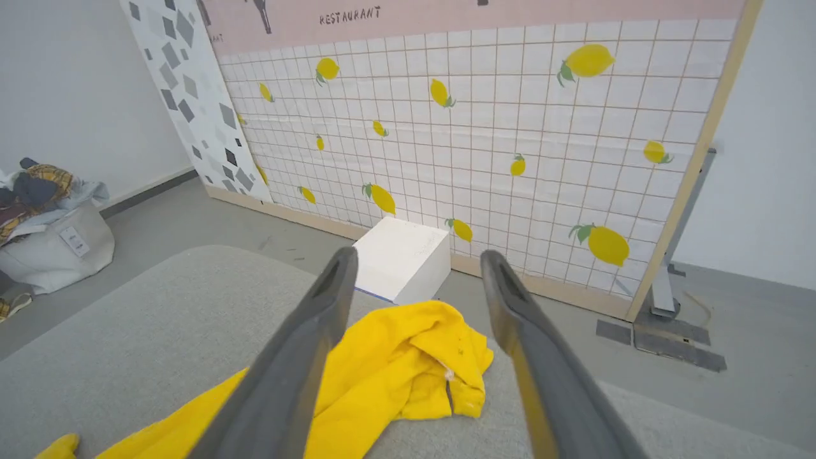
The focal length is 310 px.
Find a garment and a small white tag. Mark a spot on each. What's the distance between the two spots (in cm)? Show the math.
Garment: pixel (409, 351), depth ~ 29.7 cm
Small white tag: pixel (69, 234), depth ~ 108.9 cm
Gap in the image plane ~ 124.1 cm
Depth gap = 108.9 - 29.7 = 79.2 cm
Distance = sqrt(gap in the image plane**2 + depth gap**2) = sqrt(124.1**2 + 79.2**2) = 147.2 cm
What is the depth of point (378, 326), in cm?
30.0
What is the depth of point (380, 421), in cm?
25.4
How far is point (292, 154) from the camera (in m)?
1.048
